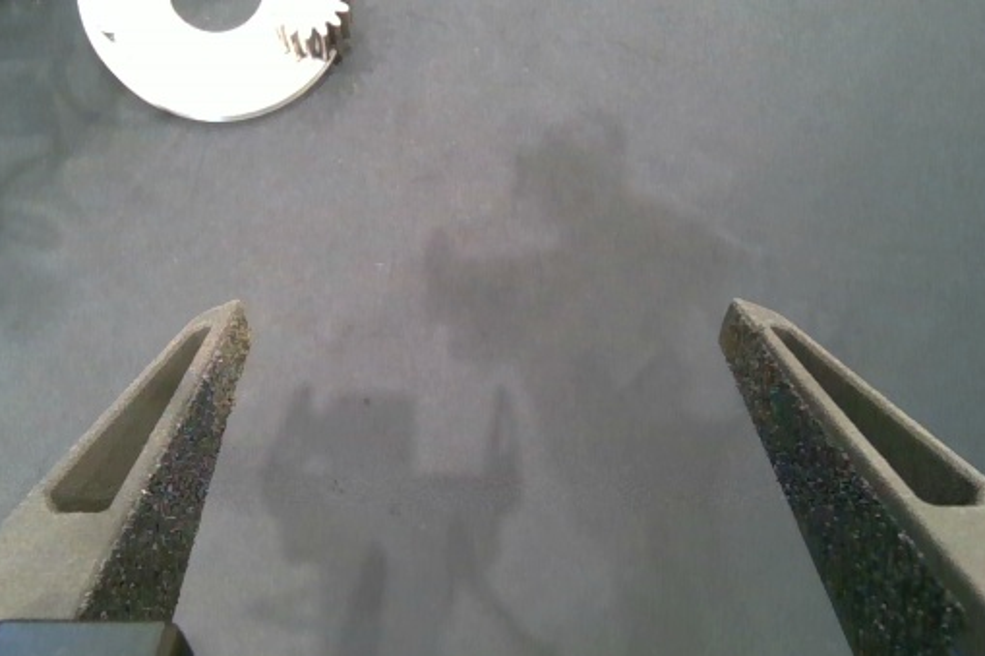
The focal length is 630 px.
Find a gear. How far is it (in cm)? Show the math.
Position in the image: (312, 29)
Edge pixels: (277, 30), (347, 30)
Size in pixels = 347 - 277 = 70 px
Real size ≈ 3.4 cm
Distance = focal length × real size / size in pixels = 630 × 3.4 / 70 = 30.6 cm
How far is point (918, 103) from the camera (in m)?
0.358
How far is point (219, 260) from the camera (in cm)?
32.3
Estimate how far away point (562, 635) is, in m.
0.324
